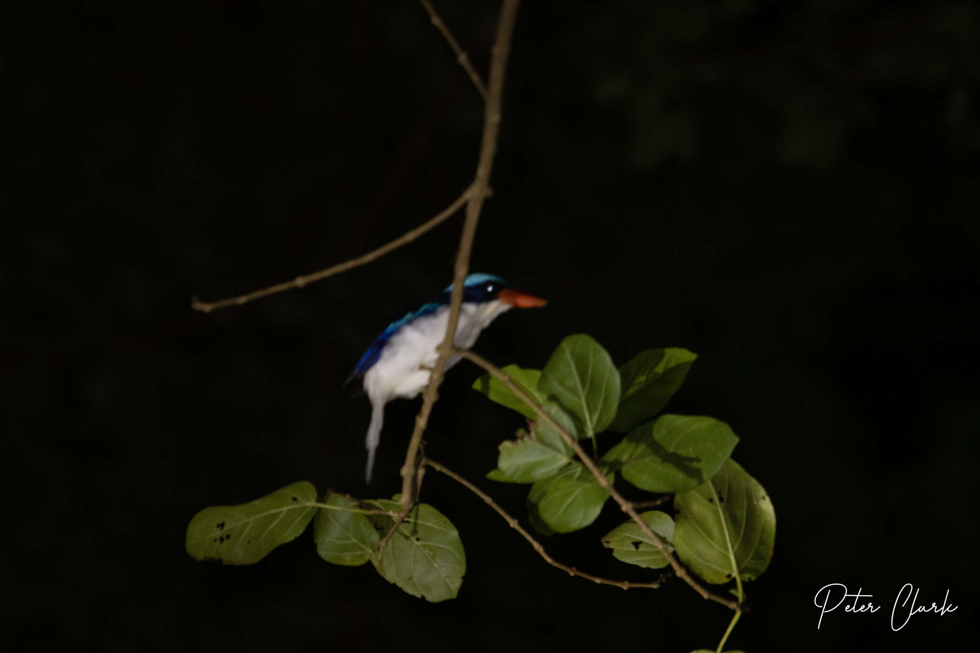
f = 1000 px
[request] Does the bare twig at 600,480 lie beyond 1200 mm of the camera? Yes or no?
[reply] No.
[request] So how far is the bare twig at 600,480 from the leaf cluster at 641,457? Tell me briefly.
[reply] Close to 37 mm.
[request] I'd like to know the distance between the point at 712,449 and the point at 754,528. Tell me briefly.
[reply] Best guess: 118 mm.
[request] From the camera, how far is the leaf cluster at 641,457? Tell me briefly.
[reply] 691 mm from the camera.
[request] What's the range from the camera to the point at 754,528? Tell me briefly.
[reply] Roughly 744 mm.
[request] From where this photo was taken, how far away is the point at 550,514? Tell me briefly.
[reply] 683 mm or so.
